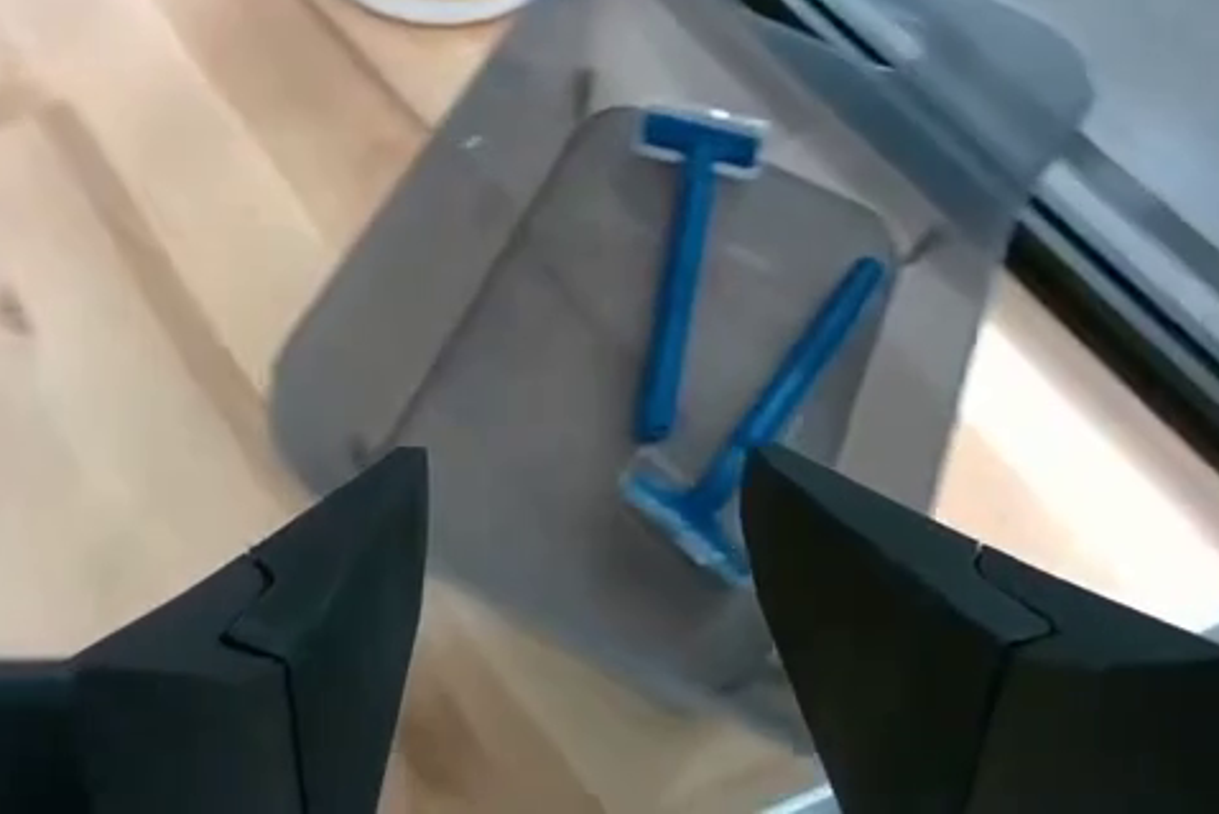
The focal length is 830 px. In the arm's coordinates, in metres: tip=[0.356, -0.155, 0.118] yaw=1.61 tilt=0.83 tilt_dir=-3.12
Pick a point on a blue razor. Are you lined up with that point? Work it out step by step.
Blue razor: pixel (684, 333)
Spot straight below the gripper: (551, 633)
Error right in the picture ≈ 0.040 m
Error up in the picture ≈ 0.085 m
Picture right, in the arm's axes = (cos(yaw), sin(yaw)) = (cos(1.61), sin(1.61)) = (-0.039, 0.999)
Picture up, in the arm's axes = (-sin(yaw), cos(yaw)) = (-0.999, -0.039)
Move = error right * picture right + error up * picture up = 0.040 * (-0.039, 0.999) + 0.085 * (-0.999, -0.039) = (-0.086, 0.037) m
Target = tip + move = (0.356, -0.155) + (-0.086, 0.037) = (0.270, -0.118) m
Length of the move = sqrt((-0.086)^2 + 0.037^2) = 0.094 m
Lined up (within 0.02 m)? 0.094 >= 0.02, so no
